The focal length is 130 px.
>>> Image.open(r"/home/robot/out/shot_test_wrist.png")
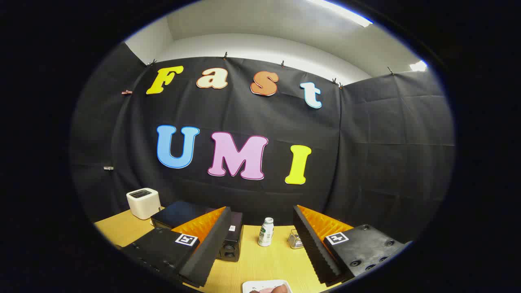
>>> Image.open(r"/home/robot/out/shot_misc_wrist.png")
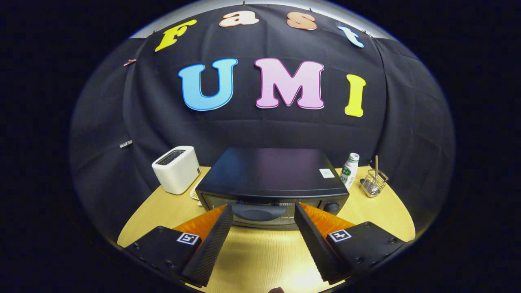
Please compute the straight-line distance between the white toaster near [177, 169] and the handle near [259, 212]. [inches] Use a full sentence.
The distance of the white toaster near [177, 169] from the handle near [259, 212] is about 15.3 inches.
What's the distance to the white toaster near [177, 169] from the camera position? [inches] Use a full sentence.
From the look of it, the white toaster near [177, 169] is 16.8 inches from the camera.
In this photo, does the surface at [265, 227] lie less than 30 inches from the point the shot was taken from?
yes
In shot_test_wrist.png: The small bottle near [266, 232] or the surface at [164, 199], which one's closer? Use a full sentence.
Comparing the surface at [164, 199] and the small bottle near [266, 232], the smaller distance from the camera belongs to the small bottle near [266, 232].
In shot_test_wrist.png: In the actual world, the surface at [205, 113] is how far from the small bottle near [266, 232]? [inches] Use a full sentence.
The Euclidean distance from the surface at [205, 113] to the small bottle near [266, 232] measures 32.6 inches.
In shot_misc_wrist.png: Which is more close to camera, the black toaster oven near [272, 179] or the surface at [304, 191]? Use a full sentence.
In the depth comparison of the black toaster oven near [272, 179] and the surface at [304, 191], the closer one is the surface at [304, 191].
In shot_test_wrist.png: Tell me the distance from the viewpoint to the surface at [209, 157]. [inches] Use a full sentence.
The depth of the surface at [209, 157] is 30.2 inches.
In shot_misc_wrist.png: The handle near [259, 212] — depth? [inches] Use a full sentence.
The handle near [259, 212] sits 8.3 inches from the camera.
